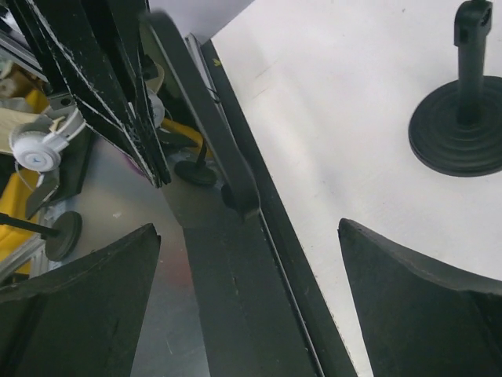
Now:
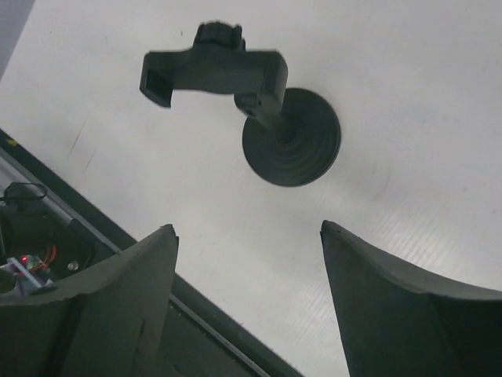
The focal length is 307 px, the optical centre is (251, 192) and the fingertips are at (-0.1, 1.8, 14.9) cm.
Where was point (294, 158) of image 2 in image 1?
[466, 141]
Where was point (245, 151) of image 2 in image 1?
[411, 120]
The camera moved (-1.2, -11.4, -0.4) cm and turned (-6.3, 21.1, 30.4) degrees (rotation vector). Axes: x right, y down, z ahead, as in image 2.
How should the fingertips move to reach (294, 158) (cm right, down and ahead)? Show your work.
In image 1: (466, 141)
Lens distortion: small
With the camera's turn undone = (466, 141) rotated by (6.3, -21.1, -30.4) degrees = (281, 52)
Parallax in y = 52 - 158 = -106 px
Pixels from centre = 52 - 192 = -140 px
Depth = (focal length * move down - pixels from centre * move ahead) / parallax = (307 * (-11.4) - (-140) * (-0.4)) / (-106) = (-3499.8 - 56) / (-106) = -3555.8 / (-106) = 33.5 cm
Right of the camera = (x - centre x) * depth / focal length = (294 - 251) * 33.5 / 307 = 4.7 cm
Down from the camera = (y - centre y) * depth / focal length = (158 - 192) * 33.5 / 307 = -3.7 cm
From the fingertips = (right, down, depth) - fingertips = (4.7, -3.7, 33.5) - (-0.1, 1.8, 14.9) = (4.8, -5.5, 18.6) cm
Would closing now pinch that exact spot? no
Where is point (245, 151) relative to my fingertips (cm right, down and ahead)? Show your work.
In image 1: (411, 120)
Lens distortion: small
With the camera's turn undone = (411, 120) rotated by (6.3, -21.1, -30.4) degrees = (232, 52)
Parallax in y = 52 - 151 = -99 px
Pixels from centre = 52 - 192 = -140 px
Depth = (focal length * move down - pixels from centre * move ahead) / parallax = (307 * (-11.4) - (-140) * (-0.4)) / (-99) = (-3499.8 - 56) / (-99) = -3555.8 / (-99) = 35.9 cm
Right of the camera = (x - centre x) * depth / focal length = (245 - 251) * 35.9 / 307 = -0.7 cm
Down from the camera = (y - centre y) * depth / focal length = (151 - 192) * 35.9 / 307 = -4.8 cm
From the fingertips = (right, down, depth) - fingertips = (-0.7, -4.8, 35.9) - (-0.1, 1.8, 14.9) = (-0.6, -6.6, 21.0) cm
Would closing now pinch that exact spot? no
